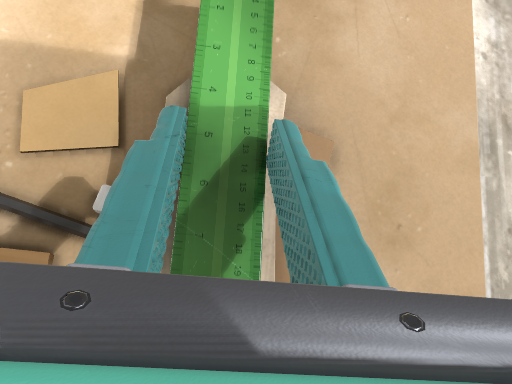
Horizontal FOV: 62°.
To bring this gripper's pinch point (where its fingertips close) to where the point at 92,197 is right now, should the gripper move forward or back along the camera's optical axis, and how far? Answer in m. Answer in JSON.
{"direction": "forward", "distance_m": 0.045}

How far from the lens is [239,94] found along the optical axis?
0.221 metres

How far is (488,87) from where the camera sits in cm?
130.2

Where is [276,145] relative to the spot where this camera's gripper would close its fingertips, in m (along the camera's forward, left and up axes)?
(-0.019, -0.022, -0.006)

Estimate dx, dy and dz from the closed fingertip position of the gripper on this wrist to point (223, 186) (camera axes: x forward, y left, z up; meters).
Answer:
(-0.001, 0.002, -0.024)

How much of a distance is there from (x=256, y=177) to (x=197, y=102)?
0.049m

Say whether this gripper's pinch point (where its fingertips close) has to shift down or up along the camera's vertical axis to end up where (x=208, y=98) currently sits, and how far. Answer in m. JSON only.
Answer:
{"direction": "up", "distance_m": 0.021}

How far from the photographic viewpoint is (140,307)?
0.231ft

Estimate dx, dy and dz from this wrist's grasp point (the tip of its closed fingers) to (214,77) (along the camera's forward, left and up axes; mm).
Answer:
(15, 8, 32)

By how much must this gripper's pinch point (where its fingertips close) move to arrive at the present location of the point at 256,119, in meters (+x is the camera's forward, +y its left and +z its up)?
(0.012, -0.014, 0.010)

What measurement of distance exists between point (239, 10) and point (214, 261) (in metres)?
0.138

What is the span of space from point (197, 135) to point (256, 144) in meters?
0.030

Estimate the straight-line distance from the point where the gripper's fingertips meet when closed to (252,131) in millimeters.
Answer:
16

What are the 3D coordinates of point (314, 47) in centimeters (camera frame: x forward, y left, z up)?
(30.5, -4.2, 10.3)

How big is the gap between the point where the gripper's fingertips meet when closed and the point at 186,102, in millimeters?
53

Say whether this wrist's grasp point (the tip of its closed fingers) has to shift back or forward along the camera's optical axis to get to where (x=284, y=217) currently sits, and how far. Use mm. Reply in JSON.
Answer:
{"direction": "back", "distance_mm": 51}

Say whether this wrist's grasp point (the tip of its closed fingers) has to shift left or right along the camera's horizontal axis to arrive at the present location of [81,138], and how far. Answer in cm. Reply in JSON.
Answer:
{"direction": "left", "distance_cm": 9.2}

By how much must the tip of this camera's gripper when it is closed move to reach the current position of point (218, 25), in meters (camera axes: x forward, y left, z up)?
(0.025, 0.007, 0.063)

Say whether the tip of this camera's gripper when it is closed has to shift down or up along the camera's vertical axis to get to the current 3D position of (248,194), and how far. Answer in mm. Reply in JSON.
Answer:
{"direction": "down", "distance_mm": 28}

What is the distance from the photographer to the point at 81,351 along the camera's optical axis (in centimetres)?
6.1
